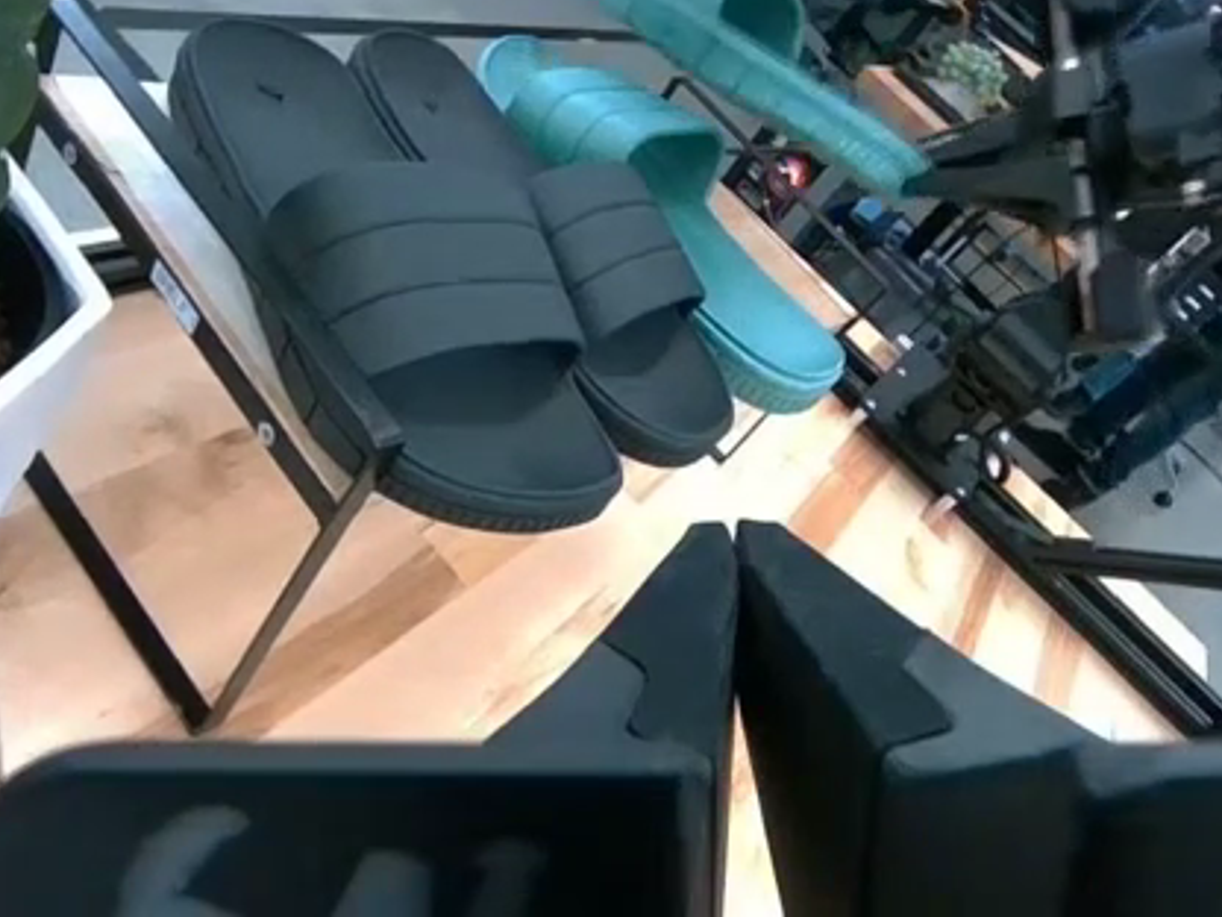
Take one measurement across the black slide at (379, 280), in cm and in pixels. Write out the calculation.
Actual size ≈ 9.6 cm
Opposite edges: (265, 331), (532, 214)
Apparent size = √((532 - 265)² + (331 - 214)²) = 292 px
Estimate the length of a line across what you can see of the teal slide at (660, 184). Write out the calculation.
Actual size ≈ 21.1 cm
Opposite edges: (557, 59), (830, 390)
Apparent size = √((830 - 557)² + (390 - 59)²) = 429 px
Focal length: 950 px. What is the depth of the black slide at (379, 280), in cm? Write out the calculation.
Distance = focal length × actual size / apparent size = 950 × 9.6 / 292 = 31.2 cm
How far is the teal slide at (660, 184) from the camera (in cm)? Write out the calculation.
Distance = focal length × actual size / apparent size = 950 × 21.1 / 429 = 46.7 cm
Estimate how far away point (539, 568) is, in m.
0.520
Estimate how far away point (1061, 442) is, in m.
3.096
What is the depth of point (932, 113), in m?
2.053
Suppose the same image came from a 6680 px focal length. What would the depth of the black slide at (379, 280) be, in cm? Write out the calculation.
Distance = focal length × actual size / apparent size = 6680 × 9.6 / 292 = 219.6 cm
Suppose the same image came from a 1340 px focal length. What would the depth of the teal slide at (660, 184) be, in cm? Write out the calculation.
Distance = focal length × actual size / apparent size = 1340 × 21.1 / 429 = 65.9 cm
